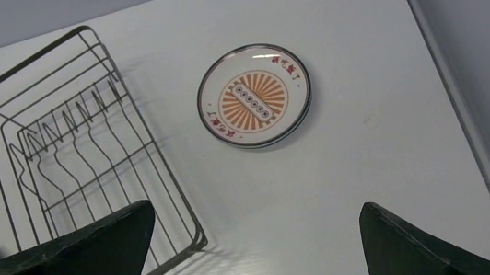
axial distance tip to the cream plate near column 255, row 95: 37 cm
